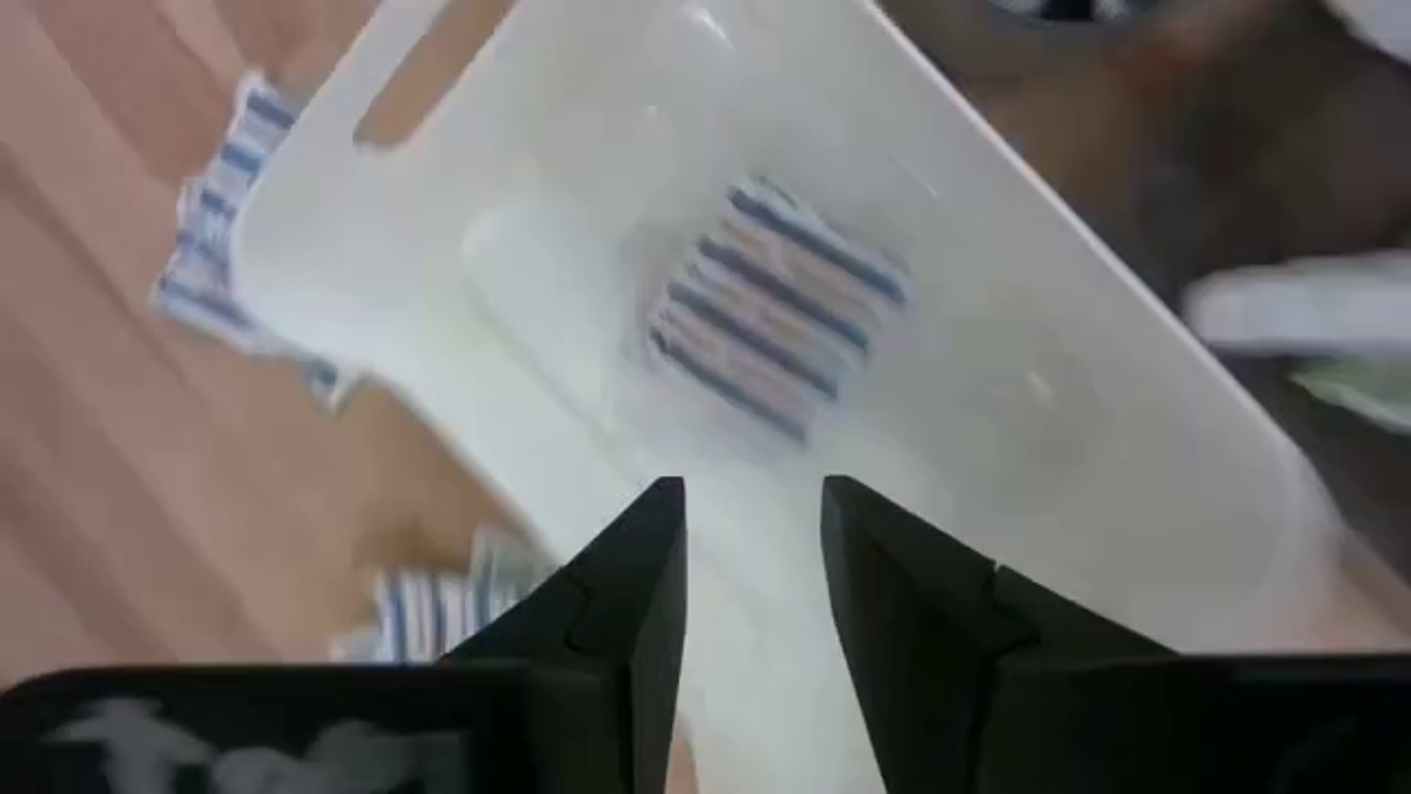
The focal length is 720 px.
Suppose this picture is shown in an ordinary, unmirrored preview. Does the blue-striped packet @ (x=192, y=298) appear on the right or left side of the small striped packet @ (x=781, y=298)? left
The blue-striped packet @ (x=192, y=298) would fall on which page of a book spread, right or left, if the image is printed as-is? left
